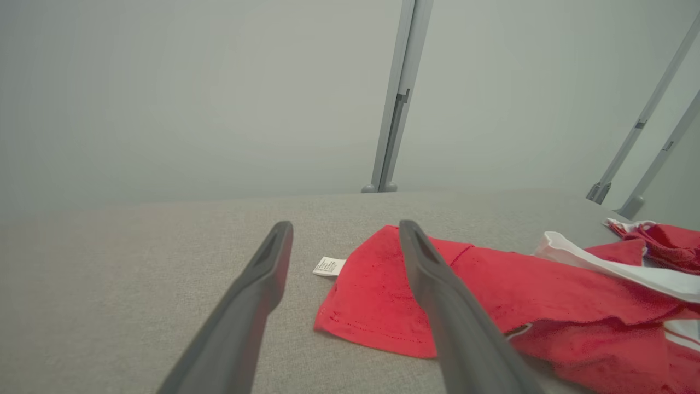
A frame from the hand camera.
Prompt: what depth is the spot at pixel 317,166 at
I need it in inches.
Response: 27.7 inches

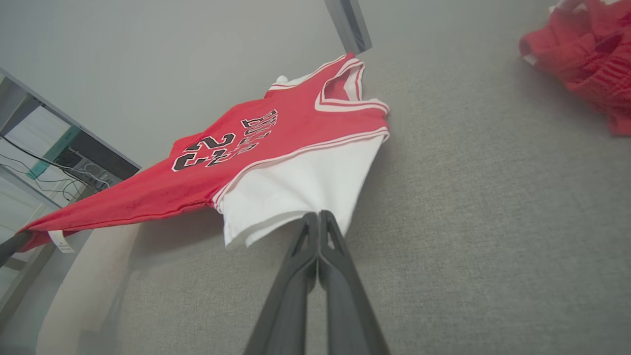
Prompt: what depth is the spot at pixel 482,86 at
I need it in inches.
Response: 8.6 inches

